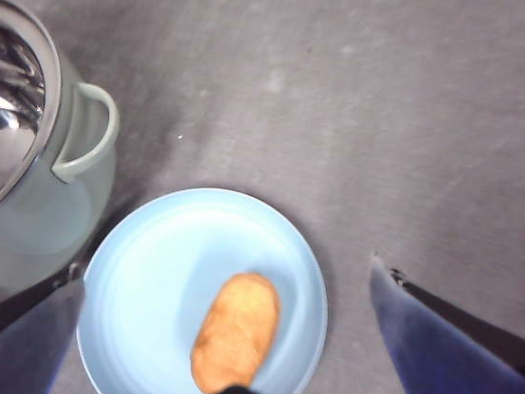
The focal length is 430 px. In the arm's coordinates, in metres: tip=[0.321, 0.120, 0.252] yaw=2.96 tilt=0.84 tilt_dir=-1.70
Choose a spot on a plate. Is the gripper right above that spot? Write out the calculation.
Plate: pixel (155, 252)
Going straight down, the gripper lands at: (240, 350)
Offset right in the image ≈ -0.076 m
Offset up in the image ≈ 0.087 m
Image right, in the arm's axes = (cos(yaw), sin(yaw)) = (cos(2.96), sin(2.96)) = (-0.984, 0.181)
Image up, in the arm's axes = (-sin(yaw), cos(yaw)) = (-0.181, -0.984)
Move = offset right × image right + offset up × image up = -0.076 × (-0.984, 0.181) + 0.087 × (-0.181, -0.984) = (0.059, -0.099) m
New position = tip + move = (0.321, 0.120) + (0.059, -0.099) = (0.380, 0.021) m
Distance to move = √(0.059² + (-0.099)²) = 0.115 m
Lined up (within 0.02 m)? 0.115 ≥ 0.02, so no
